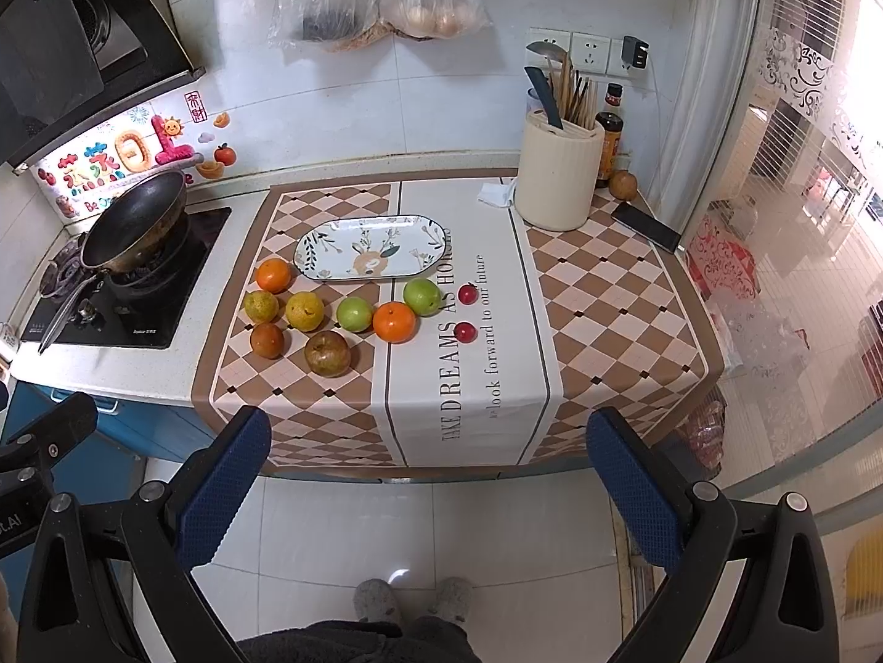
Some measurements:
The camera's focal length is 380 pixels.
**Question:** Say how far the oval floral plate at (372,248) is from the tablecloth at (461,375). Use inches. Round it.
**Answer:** Roughly 12 inches.

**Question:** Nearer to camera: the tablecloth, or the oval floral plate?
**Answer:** The tablecloth is closest.

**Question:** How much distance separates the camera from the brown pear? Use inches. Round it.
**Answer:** Roughly 20 inches from the viewpoint.

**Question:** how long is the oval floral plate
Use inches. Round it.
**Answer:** close to 11 inches

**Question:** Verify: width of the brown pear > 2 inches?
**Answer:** Yes

